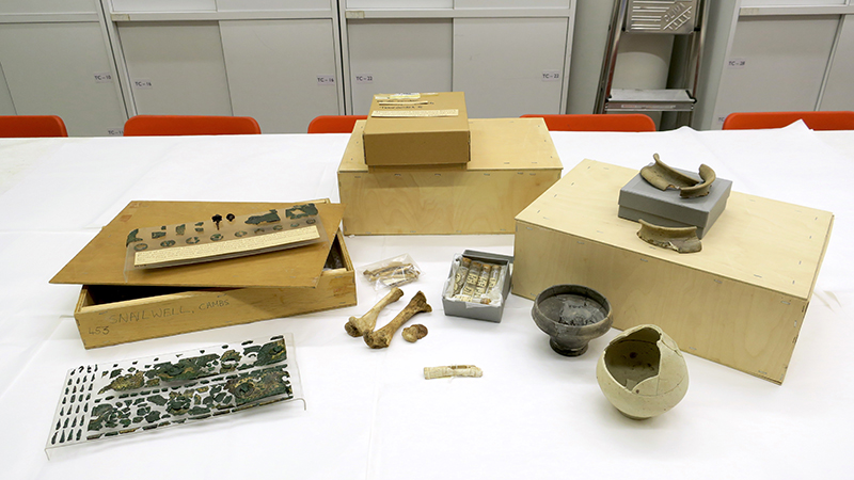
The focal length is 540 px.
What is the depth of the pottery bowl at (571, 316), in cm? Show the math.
Endpoints: (531, 316), (612, 316)
Actual size ≈ 15.0 cm
Size in the image = 612 - 531 = 81 px
Distance from the camera = focal length × actual size / size in the image = 540 × 15.0 / 81 = 100.0 cm
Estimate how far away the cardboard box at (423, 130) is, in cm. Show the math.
Endpoints: (362, 132), (470, 132)
Actual size ≈ 26.1 cm
Size in the image = 470 - 362 = 108 px
Distance from the camera = focal length × actual size / size in the image = 540 × 26.1 / 108 = 130.5 cm
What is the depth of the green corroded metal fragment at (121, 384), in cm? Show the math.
Endpoints: (100, 389), (145, 384)
Actual size ≈ 7.7 cm
Size in the image = √((145 - 100)² + (389 - 384)²) = 45 px
Distance from the camera = focal length × actual size / size in the image = 540 × 7.7 / 45 = 92.4 cm
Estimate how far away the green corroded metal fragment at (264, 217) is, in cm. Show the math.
Endpoints: (244, 222), (278, 215)
Actual size ≈ 7.6 cm
Size in the image = √((278 - 244)² + (222 - 215)²) = 35 px
Distance from the camera = focal length × actual size / size in the image = 540 × 7.6 / 35 = 117.3 cm
